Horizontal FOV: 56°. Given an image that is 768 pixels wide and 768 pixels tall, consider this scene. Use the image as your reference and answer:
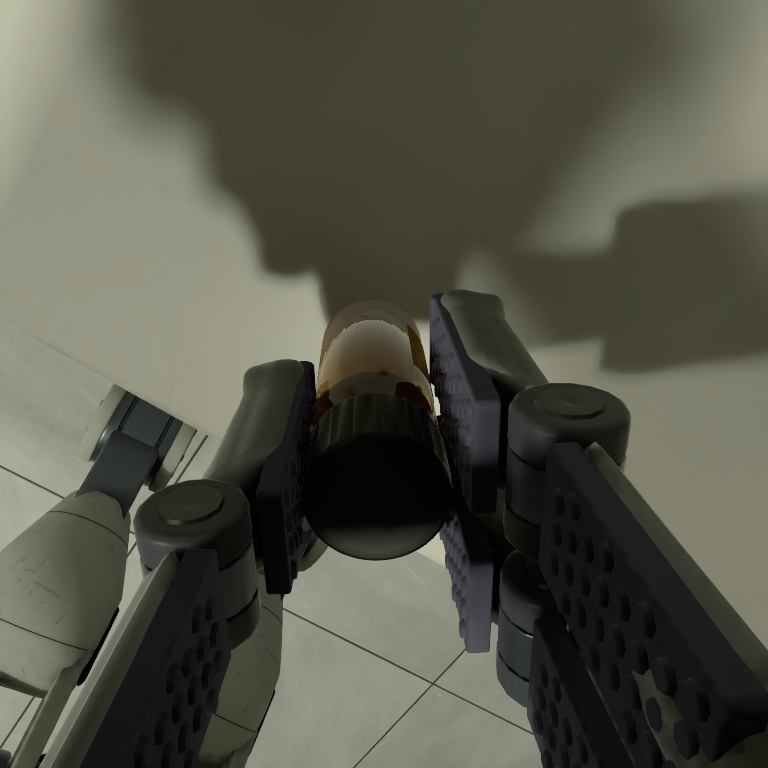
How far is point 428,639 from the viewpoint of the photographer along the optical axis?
1.33 metres

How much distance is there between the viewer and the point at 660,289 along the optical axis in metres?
0.19

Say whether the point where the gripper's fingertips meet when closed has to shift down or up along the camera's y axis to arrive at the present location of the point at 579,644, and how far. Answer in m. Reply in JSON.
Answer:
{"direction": "down", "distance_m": 0.018}

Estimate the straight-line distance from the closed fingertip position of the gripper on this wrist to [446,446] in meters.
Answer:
0.01

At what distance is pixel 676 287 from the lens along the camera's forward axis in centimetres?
18.9

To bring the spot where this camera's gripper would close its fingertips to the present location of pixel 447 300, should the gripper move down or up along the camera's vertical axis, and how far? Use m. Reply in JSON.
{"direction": "up", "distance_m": 0.025}

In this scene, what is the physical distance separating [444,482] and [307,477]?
0.071 feet

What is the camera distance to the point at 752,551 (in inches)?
8.84

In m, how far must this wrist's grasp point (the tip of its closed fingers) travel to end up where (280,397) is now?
0.02

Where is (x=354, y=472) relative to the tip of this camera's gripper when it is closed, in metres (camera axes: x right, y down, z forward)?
(-0.003, 0.004, -0.016)

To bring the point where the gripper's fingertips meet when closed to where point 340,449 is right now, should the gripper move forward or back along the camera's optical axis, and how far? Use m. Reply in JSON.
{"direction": "back", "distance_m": 0.018}

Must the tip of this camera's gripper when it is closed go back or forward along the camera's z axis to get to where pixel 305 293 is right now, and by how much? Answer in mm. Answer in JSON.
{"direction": "forward", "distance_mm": 57}

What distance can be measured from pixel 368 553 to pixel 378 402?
0.03 metres

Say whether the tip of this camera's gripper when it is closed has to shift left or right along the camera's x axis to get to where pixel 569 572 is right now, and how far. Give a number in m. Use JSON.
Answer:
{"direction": "right", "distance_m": 0.022}

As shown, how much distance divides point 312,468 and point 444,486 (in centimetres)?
2.1

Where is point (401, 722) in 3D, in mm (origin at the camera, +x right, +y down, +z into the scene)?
(34, 664, 1416)

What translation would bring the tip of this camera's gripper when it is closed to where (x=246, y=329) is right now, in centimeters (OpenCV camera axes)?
(-3.5, -2.5, 6.1)

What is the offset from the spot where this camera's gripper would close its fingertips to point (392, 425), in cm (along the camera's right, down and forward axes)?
(0.3, -0.4, -1.6)

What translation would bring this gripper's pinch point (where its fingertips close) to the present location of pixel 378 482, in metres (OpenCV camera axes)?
(0.001, 0.005, -0.015)

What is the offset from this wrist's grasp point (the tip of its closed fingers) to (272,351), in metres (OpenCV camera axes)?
(-0.028, -0.019, 0.064)
